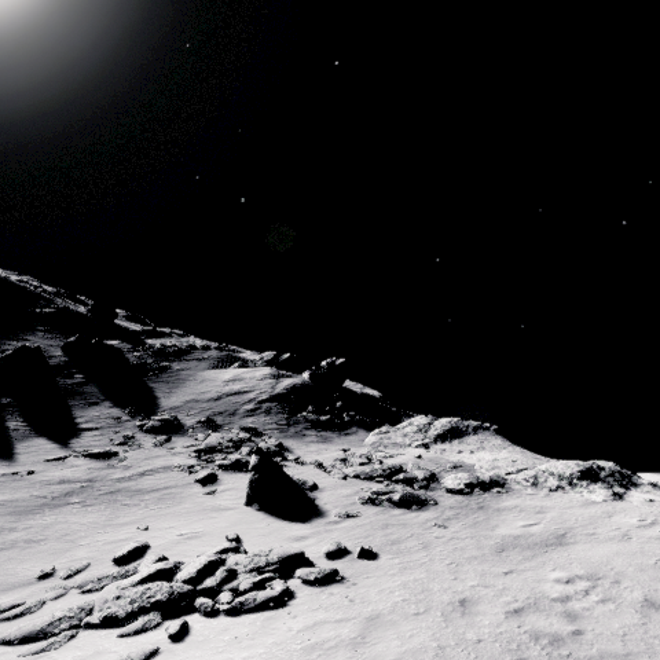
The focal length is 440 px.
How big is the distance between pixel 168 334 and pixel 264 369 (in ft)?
65.5

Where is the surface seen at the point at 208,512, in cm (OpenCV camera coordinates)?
(-494, 761, 1882)

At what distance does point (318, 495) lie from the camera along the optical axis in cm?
1993

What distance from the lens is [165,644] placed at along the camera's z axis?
9.55 meters

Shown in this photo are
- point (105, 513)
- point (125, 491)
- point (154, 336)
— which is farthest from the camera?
point (154, 336)

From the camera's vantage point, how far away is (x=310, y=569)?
39.7 ft

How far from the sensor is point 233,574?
12.4m

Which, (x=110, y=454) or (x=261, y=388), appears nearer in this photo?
(x=110, y=454)

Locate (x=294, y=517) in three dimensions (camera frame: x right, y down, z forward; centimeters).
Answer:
(-129, 737, 1744)

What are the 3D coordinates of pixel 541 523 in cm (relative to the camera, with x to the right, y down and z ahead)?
(772, 711, 1563)

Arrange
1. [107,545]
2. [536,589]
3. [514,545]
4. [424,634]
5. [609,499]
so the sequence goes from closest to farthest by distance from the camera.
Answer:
[424,634]
[536,589]
[514,545]
[107,545]
[609,499]

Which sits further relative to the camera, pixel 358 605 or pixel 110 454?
pixel 110 454

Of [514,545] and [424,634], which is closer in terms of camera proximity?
[424,634]

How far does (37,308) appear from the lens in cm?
5715

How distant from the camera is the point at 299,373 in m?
46.3

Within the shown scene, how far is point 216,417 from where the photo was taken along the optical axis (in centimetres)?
3425

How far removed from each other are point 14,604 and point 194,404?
23747 mm

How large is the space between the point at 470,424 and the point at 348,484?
559 inches

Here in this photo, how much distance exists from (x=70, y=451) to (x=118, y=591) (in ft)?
60.1

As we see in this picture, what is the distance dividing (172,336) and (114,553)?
45.0 meters

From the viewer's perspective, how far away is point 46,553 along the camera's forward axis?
1595 cm

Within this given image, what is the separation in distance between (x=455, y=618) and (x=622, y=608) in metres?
3.89

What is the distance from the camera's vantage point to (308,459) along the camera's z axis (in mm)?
26552
